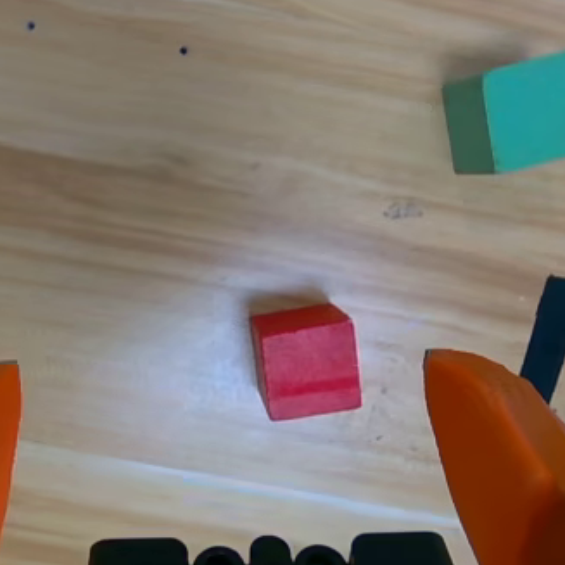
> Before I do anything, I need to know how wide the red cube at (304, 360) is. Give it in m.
0.044 m wide.
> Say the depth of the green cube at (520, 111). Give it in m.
I'd estimate 0.265 m.
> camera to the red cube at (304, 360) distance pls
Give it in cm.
Roughly 28.7 cm from the viewpoint.
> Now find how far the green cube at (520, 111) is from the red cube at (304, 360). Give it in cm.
My estimate is 13.0 cm.
